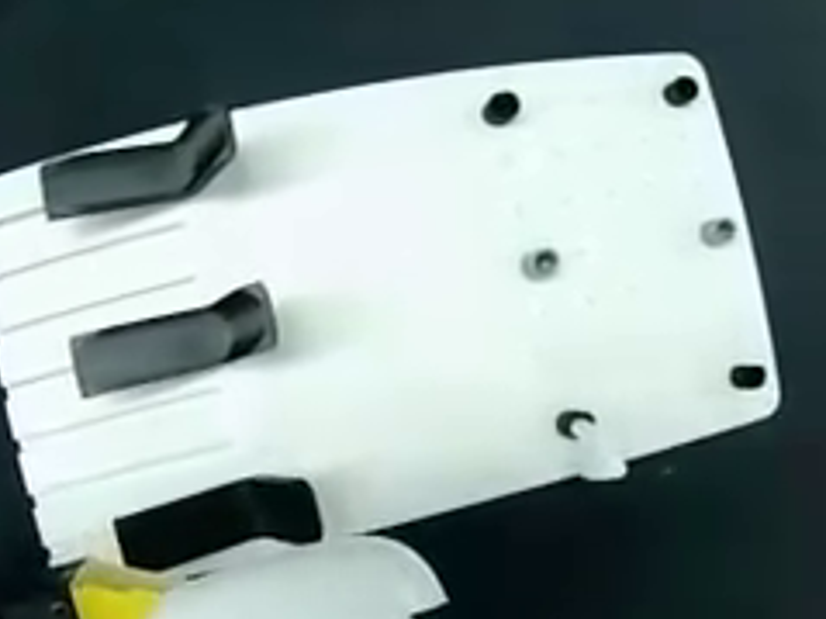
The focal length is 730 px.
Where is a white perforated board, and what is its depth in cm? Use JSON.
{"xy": [430, 361], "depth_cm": 25.9}
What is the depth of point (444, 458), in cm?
26.2
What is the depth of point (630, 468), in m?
0.28
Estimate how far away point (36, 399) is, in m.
0.24
